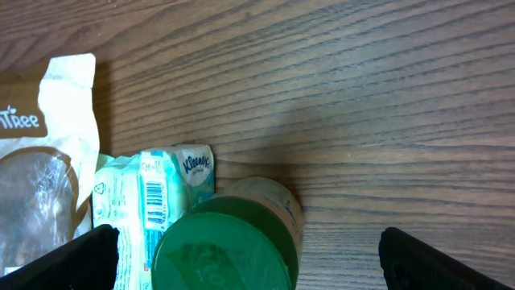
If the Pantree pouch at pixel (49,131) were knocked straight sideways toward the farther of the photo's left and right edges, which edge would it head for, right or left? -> right
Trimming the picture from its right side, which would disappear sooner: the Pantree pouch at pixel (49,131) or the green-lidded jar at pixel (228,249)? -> the green-lidded jar
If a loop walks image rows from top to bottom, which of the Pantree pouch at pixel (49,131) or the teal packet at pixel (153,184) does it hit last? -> the teal packet
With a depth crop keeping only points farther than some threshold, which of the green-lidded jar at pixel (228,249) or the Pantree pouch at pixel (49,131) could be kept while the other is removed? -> the Pantree pouch
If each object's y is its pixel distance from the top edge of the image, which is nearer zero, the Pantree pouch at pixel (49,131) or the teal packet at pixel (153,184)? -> the Pantree pouch
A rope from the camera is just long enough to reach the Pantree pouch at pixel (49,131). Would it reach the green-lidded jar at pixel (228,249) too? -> yes
